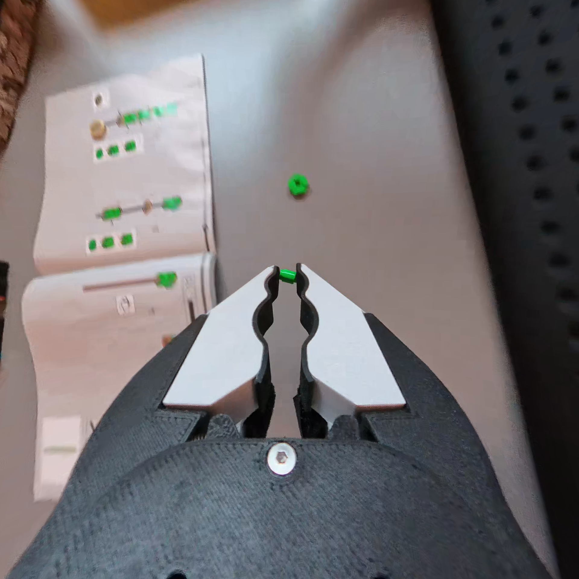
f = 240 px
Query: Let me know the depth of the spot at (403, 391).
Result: 0.067 m.
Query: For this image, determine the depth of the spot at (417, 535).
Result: 0.041 m.
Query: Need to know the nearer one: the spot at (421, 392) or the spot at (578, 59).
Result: The spot at (421, 392).
